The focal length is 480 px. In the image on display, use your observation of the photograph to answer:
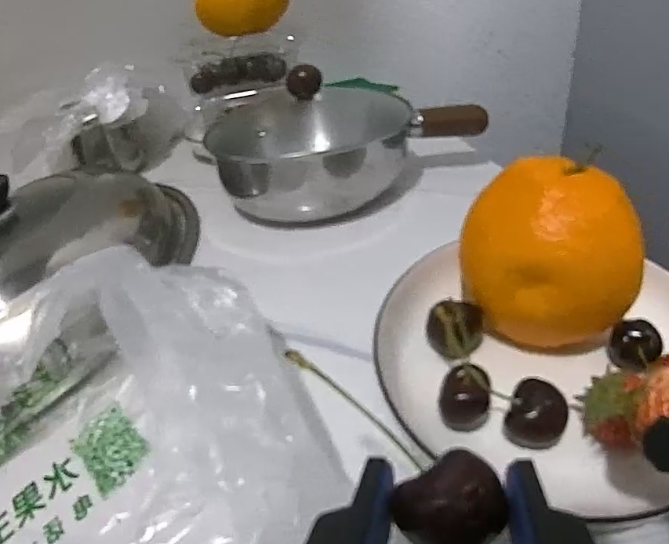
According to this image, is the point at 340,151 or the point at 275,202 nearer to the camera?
the point at 340,151

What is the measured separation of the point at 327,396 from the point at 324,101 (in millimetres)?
268

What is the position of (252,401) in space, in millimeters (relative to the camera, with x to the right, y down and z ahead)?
(-30, 45, 167)

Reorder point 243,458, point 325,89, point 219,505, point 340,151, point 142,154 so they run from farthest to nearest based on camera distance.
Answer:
1. point 142,154
2. point 325,89
3. point 340,151
4. point 219,505
5. point 243,458

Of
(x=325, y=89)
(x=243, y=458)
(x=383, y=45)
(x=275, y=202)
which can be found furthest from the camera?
(x=383, y=45)

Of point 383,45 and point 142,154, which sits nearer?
point 142,154

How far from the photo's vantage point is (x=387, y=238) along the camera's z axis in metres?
0.344

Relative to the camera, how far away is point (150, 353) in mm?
181

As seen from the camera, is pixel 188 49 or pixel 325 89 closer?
pixel 325 89

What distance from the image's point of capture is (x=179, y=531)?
182 millimetres

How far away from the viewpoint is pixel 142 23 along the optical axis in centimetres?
51.1

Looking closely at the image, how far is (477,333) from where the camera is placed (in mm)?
225

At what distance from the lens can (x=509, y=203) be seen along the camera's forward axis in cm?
20.2

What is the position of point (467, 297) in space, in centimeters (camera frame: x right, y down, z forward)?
(6.7, 1.3, 23.5)

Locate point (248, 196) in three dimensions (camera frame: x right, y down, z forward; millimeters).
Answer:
(-66, -57, 355)

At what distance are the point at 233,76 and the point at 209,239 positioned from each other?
20.5cm

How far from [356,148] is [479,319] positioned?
0.519ft

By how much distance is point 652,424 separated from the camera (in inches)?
4.64

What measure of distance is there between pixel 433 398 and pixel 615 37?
1.438 ft

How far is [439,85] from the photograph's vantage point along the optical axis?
0.678 m

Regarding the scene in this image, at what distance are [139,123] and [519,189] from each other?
0.466 meters

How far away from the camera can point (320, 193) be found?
341 mm

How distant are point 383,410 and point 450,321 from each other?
5.3 centimetres
